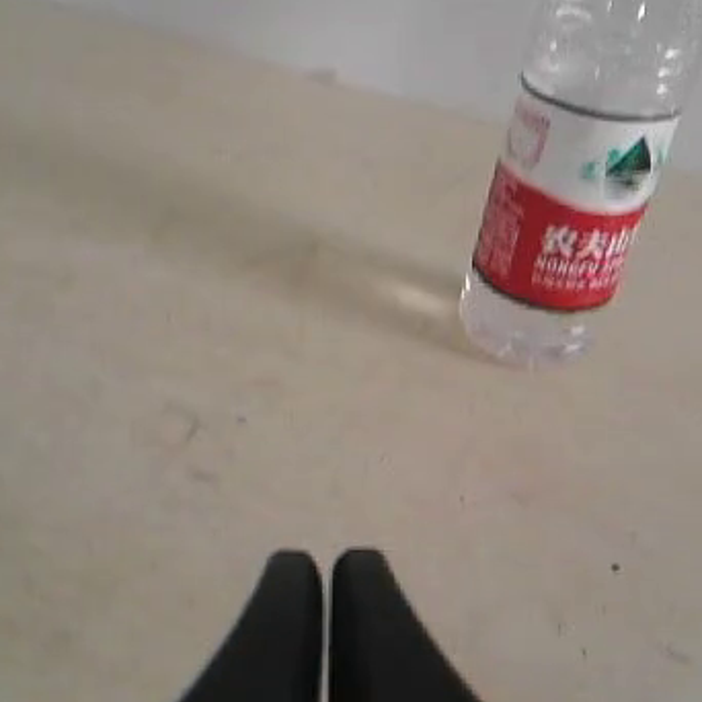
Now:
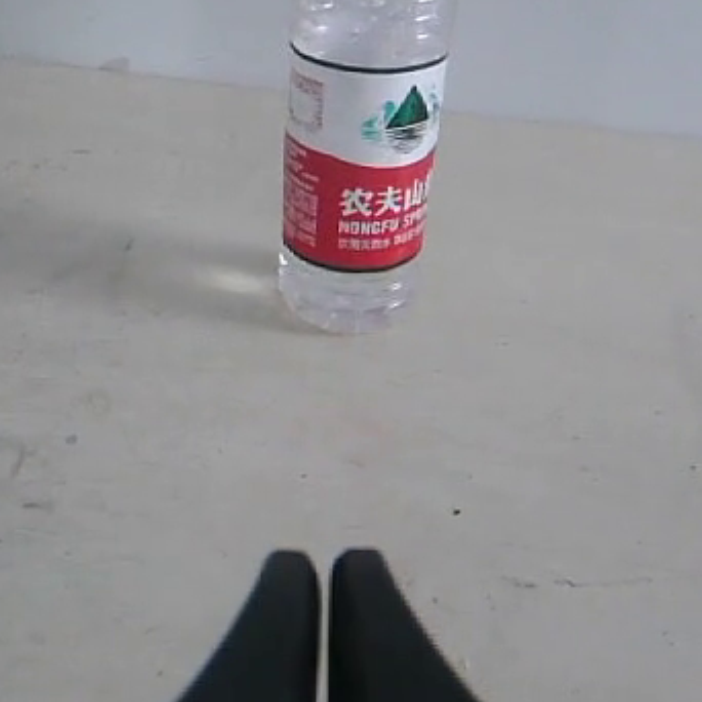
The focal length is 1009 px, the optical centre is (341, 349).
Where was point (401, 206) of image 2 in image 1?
[603, 251]
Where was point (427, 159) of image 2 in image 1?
[639, 210]
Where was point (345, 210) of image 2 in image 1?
[546, 247]
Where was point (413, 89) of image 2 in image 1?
[641, 140]
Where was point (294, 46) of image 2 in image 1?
[525, 80]
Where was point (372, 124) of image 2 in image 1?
[592, 168]
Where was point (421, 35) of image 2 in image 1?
[660, 90]
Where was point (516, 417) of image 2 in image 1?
[685, 485]
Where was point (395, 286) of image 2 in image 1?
[577, 329]
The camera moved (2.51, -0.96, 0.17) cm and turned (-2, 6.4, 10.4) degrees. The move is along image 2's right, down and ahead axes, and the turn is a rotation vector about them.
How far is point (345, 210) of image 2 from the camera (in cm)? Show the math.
Match in image 1: (546, 247)
Lens distortion: small
With the camera's turn undone = (546, 247) rotated by (2, -6.4, -10.4) degrees = (407, 188)
Shift in x = 407 - 345 = 62 px
Pixels from centre = 407 - 341 = 66 px
Depth = (focal length · move right - pixels from centre · move ahead) / shift = (1009 · 2.51 - 66 · 0.17) / 62 = (2532.59 - 11.22) / 62 = 2521.37 / 62 = 40.7 cm
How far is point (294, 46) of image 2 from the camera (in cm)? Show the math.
Match in image 1: (525, 80)
Lens distortion: small
With the camera's turn undone = (525, 80) rotated by (2, -6.4, -10.4) degrees = (358, 27)
Shift in x = 358 - 294 = 64 px
Pixels from centre = 358 - 341 = 17 px
Depth = (focal length · move right - pixels from centre · move ahead) / shift = (1009 · 2.51 - 17 · 0.17) / 64 = (2532.59 - 2.89) / 64 = 2529.7 / 64 = 39.5 cm
